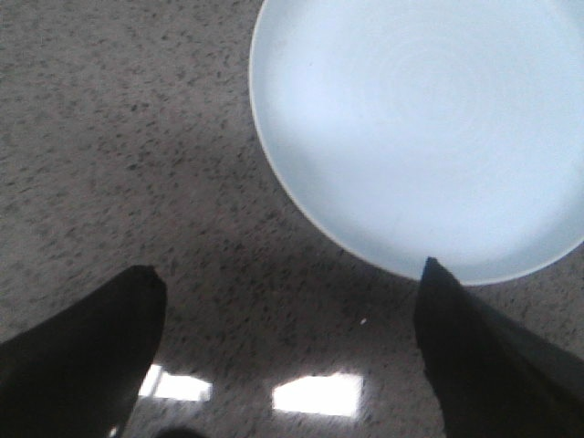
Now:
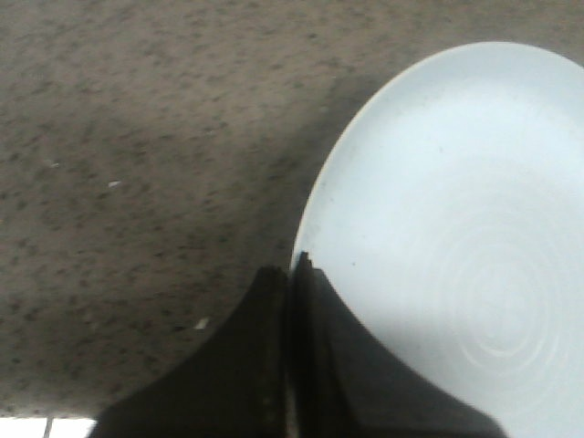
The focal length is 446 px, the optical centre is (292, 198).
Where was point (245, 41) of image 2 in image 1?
out of view
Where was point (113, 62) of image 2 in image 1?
out of view
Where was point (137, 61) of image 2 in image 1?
out of view
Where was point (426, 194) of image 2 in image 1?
out of view
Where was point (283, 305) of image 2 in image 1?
on the gripper
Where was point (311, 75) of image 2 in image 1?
out of view
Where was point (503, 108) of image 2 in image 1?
out of view
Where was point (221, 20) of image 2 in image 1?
out of view
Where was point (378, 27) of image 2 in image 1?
out of view
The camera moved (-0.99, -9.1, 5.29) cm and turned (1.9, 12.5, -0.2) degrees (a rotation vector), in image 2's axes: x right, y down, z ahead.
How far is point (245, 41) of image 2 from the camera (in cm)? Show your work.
In image 1: out of view, so can't triangulate
Estimated depth ~ 20.1 cm
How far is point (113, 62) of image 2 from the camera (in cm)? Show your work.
In image 1: out of view, so can't triangulate
Estimated depth ~ 18.3 cm
